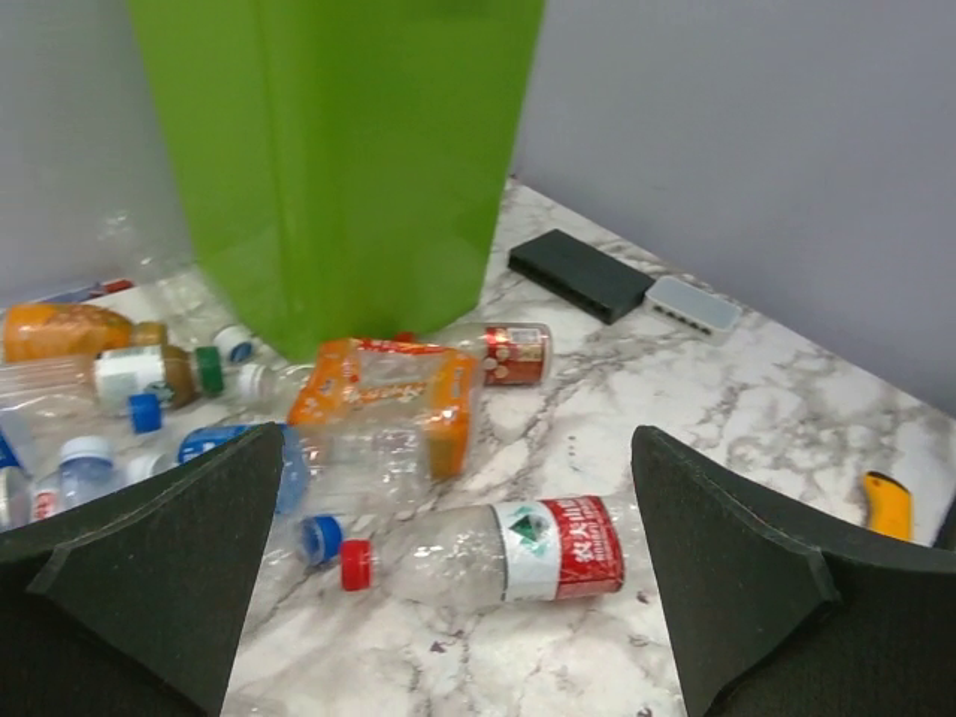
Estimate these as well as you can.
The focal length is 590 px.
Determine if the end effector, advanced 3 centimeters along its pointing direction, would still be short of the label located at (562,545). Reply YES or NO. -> YES
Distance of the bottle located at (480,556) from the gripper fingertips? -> 9.5 inches
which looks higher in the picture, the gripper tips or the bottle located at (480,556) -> the gripper tips
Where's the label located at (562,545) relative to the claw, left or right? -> right
